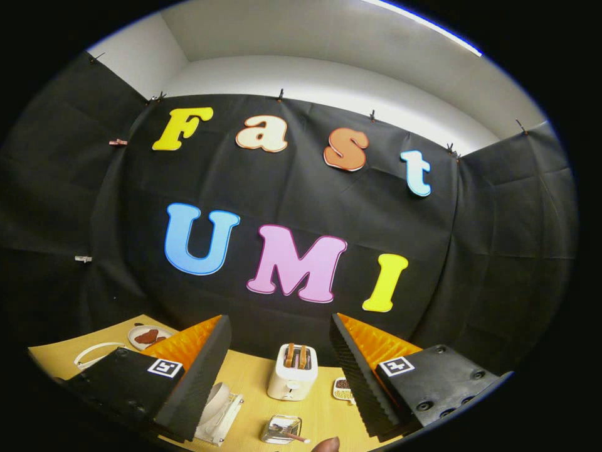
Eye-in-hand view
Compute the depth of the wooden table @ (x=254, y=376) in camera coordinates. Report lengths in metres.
0.497 metres.
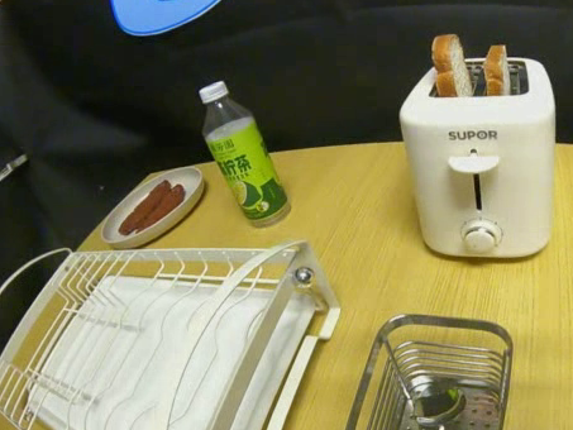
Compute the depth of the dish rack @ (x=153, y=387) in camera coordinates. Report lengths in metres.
0.357 metres.
